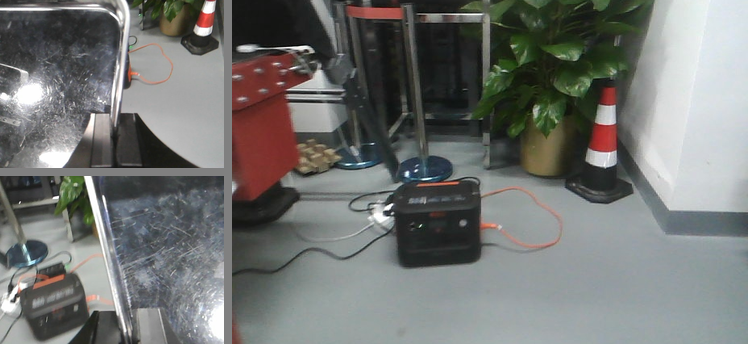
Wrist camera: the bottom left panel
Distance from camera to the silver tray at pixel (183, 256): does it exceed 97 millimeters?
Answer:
Yep.
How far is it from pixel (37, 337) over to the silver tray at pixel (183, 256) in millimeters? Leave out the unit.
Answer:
1313
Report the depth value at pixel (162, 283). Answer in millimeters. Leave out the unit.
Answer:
172
